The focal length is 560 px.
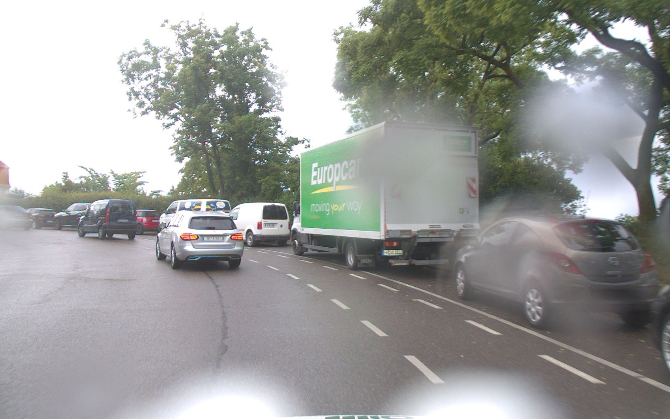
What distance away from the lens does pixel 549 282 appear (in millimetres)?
7416

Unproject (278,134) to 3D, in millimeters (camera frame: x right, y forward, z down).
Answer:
(-3631, 33181, -4003)

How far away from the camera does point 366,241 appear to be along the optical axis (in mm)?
14569

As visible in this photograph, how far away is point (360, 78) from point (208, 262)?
253 inches

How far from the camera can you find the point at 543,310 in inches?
298

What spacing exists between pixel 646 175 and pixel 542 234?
938 cm

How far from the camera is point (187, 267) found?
44.8 feet

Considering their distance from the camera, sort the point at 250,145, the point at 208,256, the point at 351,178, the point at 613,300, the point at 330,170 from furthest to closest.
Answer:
the point at 250,145 → the point at 330,170 → the point at 351,178 → the point at 208,256 → the point at 613,300

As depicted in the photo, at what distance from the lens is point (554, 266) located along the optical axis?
24.2 ft

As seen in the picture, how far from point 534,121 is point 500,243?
18.6ft

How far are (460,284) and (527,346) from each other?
3.59 m

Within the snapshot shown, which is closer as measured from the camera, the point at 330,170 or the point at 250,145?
the point at 330,170

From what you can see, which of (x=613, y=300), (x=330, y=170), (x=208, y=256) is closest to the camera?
(x=613, y=300)

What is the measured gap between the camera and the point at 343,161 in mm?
15046

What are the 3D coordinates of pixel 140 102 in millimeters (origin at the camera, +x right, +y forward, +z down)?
(-13320, 37427, -6567)

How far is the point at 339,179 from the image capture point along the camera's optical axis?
1528 centimetres

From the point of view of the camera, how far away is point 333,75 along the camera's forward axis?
55.4ft

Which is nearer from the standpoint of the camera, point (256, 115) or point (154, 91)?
point (256, 115)

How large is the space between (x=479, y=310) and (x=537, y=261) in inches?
58.4

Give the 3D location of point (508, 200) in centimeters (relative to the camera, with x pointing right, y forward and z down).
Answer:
(490, 1643, -14)

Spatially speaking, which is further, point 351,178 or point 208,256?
point 351,178

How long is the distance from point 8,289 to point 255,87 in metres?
21.3

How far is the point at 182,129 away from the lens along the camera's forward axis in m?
35.4
